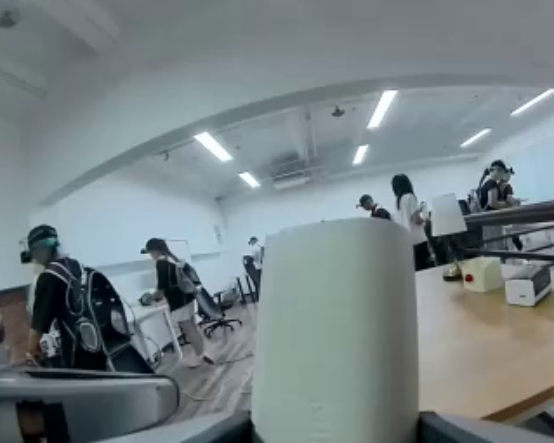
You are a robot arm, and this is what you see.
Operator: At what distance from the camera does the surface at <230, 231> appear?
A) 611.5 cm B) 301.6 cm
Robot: A
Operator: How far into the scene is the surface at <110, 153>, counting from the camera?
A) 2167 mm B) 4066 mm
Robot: A
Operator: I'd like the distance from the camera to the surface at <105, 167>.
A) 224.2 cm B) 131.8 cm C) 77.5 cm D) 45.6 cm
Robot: A
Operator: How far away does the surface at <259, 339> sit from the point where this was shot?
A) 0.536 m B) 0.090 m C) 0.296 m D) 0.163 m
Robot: B
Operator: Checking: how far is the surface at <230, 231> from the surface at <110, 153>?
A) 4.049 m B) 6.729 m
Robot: A
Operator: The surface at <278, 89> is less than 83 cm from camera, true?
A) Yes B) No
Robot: B
